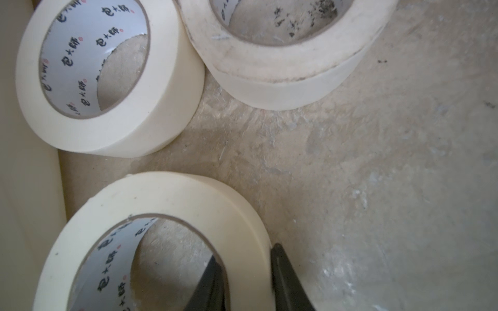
Input: gripper pushed 17 centimetres where it points... still short of the tape roll located at [73, 34]?
Output: no
Input: Across and up/down, how far is the tape roll located at [73, 34] from where the TCP is pointing?
Output: 12.5 centimetres to the left, 10.4 centimetres up
